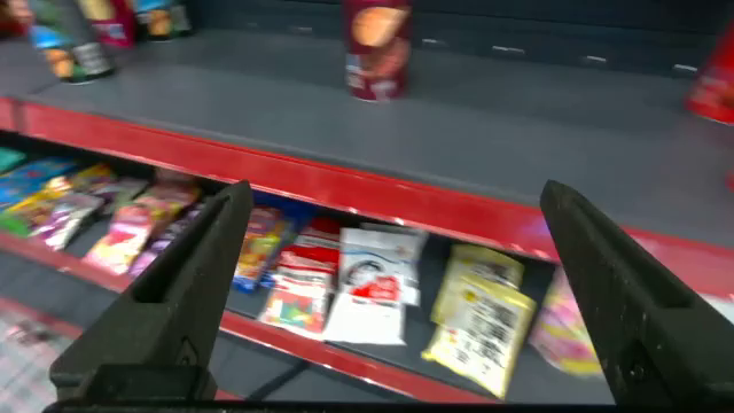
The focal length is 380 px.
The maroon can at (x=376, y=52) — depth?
387 millimeters
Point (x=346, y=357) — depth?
655 millimeters
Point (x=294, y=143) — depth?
364 millimeters
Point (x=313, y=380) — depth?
1007 millimeters
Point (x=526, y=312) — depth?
689 millimeters
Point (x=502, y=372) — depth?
612 millimeters
